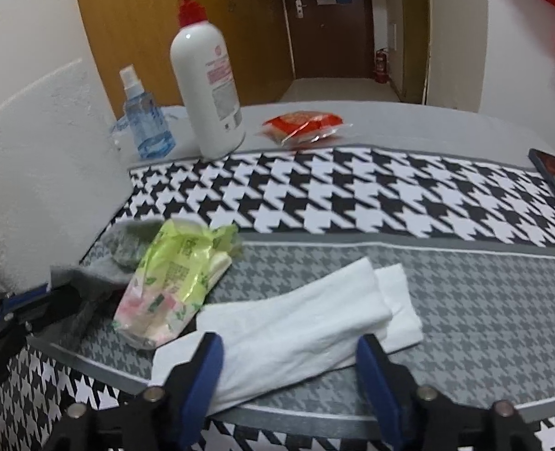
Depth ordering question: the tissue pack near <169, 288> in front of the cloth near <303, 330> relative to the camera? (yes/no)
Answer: no
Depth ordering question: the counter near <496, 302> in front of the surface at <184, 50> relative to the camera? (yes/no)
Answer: yes
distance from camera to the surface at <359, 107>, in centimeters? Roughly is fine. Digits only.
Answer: 35
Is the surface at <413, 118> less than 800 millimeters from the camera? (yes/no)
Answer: yes
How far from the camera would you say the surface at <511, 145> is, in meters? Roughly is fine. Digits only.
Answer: 0.26
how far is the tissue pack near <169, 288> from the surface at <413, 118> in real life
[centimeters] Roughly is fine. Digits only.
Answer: 33
